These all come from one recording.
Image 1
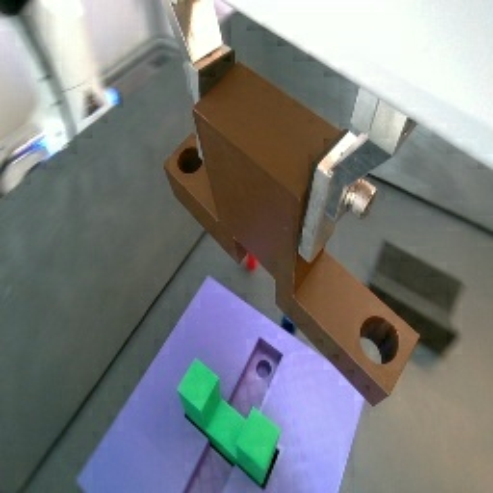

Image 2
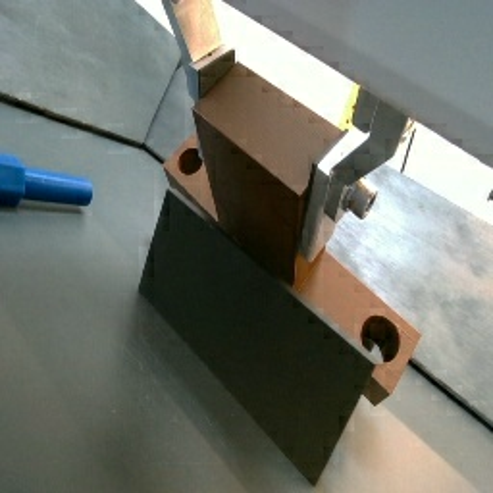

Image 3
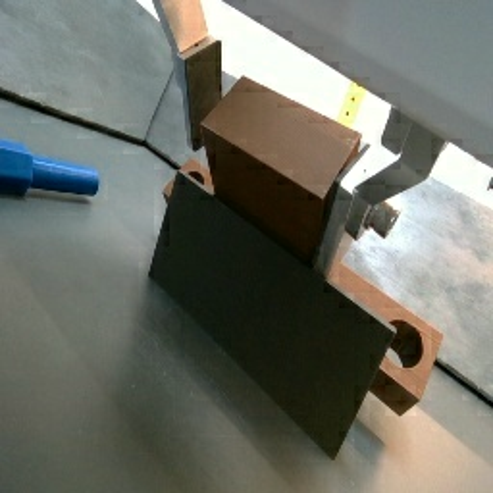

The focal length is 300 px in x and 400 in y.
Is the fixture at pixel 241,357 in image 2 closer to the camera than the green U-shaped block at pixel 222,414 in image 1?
Yep

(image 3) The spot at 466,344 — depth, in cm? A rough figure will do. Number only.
31

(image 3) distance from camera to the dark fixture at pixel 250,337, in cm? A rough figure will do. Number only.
14

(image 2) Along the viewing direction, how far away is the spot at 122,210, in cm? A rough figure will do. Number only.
25

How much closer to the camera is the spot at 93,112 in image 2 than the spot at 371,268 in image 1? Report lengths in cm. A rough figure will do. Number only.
9

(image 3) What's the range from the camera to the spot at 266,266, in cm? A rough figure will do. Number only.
14

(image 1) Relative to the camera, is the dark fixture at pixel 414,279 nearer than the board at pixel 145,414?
Nope

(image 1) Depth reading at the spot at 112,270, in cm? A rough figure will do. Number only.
43

